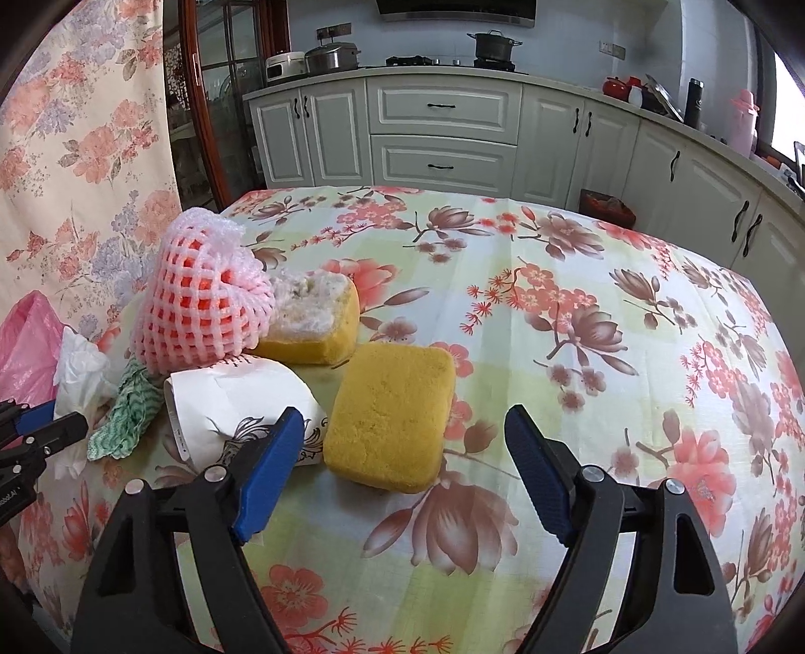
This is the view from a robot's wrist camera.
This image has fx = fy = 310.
Operator: Grasp planning: width of the yellow sponge at <390, 414>?
Robot: 0.047 m
Operator: How far from the green-striped cloth at <141, 398> is the yellow sponge at <390, 414>?
Robot: 0.156 m
Operator: Tell me the distance from the camera to the green-striped cloth at <141, 398>.
Robot: 0.135 m
Operator: The yellow sponge at <390, 414> — depth?
Robot: 0.123 m
